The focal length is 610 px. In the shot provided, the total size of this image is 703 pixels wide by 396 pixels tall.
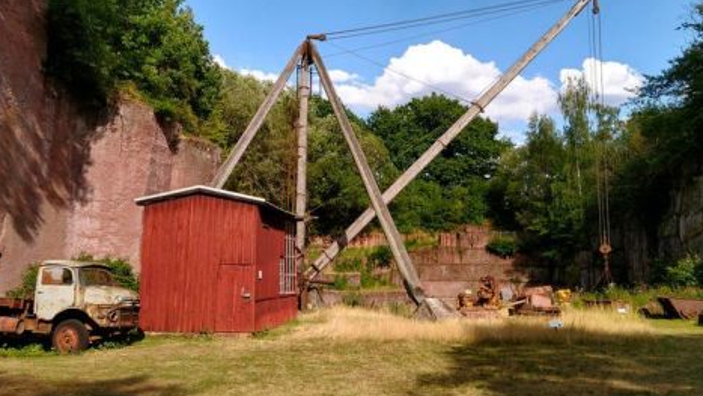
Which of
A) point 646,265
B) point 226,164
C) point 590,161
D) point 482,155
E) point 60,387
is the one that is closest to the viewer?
point 60,387

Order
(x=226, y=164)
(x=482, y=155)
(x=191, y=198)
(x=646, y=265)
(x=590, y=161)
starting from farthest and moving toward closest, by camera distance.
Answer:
(x=482, y=155)
(x=590, y=161)
(x=646, y=265)
(x=226, y=164)
(x=191, y=198)

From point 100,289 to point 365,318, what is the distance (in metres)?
7.60

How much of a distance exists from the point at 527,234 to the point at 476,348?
86.8 feet

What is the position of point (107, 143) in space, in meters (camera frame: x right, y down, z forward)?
(-8.67, -1.93, 21.36)

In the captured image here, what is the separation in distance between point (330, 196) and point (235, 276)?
80.2 feet

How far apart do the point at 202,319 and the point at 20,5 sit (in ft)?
35.2

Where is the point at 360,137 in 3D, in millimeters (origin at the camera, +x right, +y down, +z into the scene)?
(653, -4412, 44412)

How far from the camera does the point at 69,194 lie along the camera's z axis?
19.9 meters

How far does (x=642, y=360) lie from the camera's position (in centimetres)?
1131

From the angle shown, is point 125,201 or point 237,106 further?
point 237,106

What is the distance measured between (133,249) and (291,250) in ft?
20.5

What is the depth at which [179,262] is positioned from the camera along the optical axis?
15.7 meters

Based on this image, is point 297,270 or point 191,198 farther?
point 297,270

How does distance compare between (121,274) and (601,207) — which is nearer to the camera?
(121,274)

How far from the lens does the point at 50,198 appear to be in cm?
1896

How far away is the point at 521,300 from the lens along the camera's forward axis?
69.2ft

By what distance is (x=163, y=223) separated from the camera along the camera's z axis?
52.7 feet

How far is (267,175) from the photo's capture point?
36.2m

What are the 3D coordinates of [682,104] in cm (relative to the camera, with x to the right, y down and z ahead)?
(1381, -389, 2555)

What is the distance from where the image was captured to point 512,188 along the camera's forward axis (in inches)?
1560

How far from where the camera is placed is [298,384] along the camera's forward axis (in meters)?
9.20

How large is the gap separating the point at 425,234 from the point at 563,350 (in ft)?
93.6
